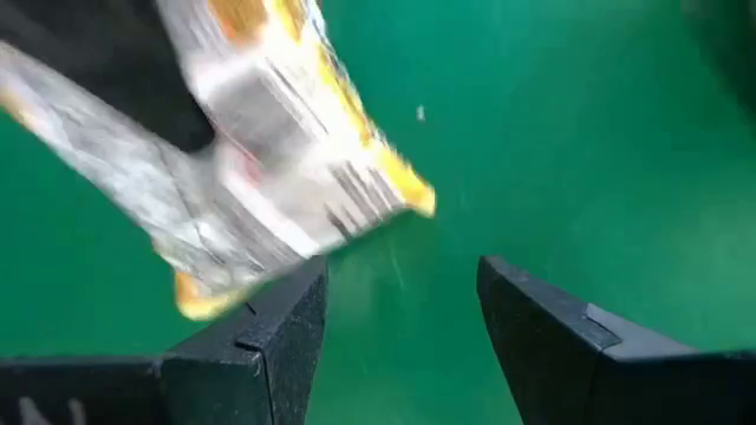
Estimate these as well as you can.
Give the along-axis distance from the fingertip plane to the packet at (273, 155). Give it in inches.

1.2

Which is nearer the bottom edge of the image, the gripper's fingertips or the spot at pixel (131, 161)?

the gripper's fingertips

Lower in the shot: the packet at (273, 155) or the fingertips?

the fingertips

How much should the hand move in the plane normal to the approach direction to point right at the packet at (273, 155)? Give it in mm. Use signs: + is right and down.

[-45, -28]

